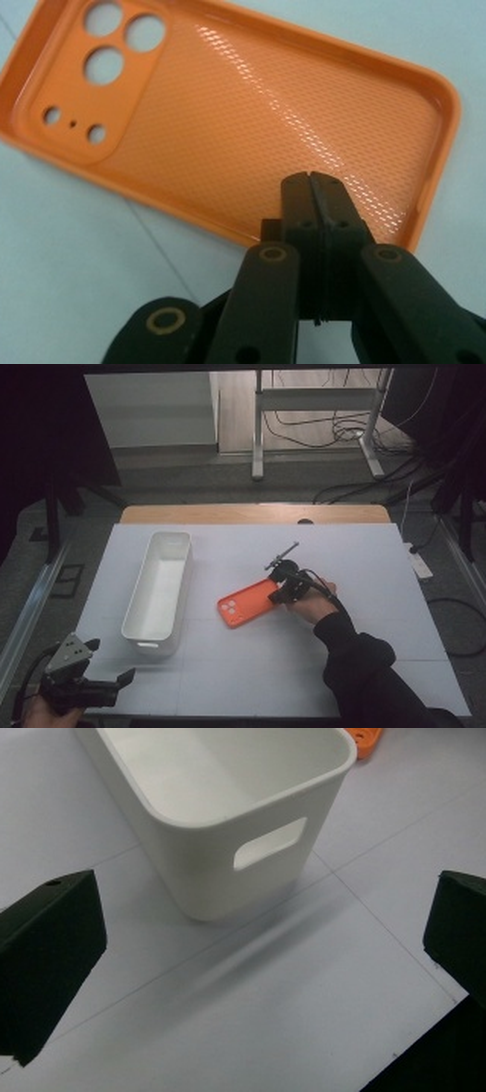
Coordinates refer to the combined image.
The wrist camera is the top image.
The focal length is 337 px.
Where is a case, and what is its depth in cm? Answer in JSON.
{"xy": [261, 99], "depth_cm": 12.1}
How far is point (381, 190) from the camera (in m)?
0.097
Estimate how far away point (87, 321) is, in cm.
11.6
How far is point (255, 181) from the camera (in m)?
0.112
